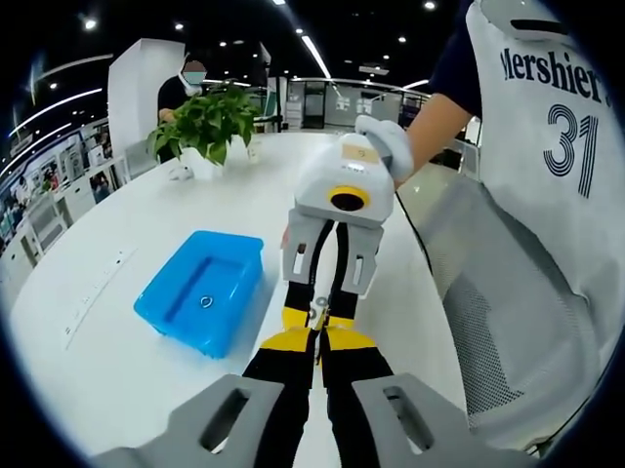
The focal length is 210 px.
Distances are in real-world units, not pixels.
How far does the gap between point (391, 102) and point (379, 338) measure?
6721 millimetres

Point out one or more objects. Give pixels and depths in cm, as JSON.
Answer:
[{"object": "potted plant", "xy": [210, 121], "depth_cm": 45.7}]

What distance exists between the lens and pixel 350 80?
15.995 feet

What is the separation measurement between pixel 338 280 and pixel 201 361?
180 millimetres

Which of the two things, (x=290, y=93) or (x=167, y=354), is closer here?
(x=167, y=354)

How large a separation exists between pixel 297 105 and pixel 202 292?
662.0 cm

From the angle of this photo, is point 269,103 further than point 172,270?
Yes

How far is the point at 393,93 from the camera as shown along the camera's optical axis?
482.9cm

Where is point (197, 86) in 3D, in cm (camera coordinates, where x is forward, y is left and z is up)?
(101.7, 85.4, 108.4)

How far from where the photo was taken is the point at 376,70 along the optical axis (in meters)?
4.180

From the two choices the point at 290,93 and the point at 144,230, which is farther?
the point at 290,93

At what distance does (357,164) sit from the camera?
0.123 m

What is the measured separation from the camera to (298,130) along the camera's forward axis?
5.720 meters

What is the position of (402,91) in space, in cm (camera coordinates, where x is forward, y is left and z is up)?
(471.0, -264.1, 437.9)

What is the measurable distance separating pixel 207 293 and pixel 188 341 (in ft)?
0.365

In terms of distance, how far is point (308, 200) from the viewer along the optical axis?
14.7cm

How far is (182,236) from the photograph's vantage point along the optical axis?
362 millimetres

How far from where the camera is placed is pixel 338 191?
13.2 cm
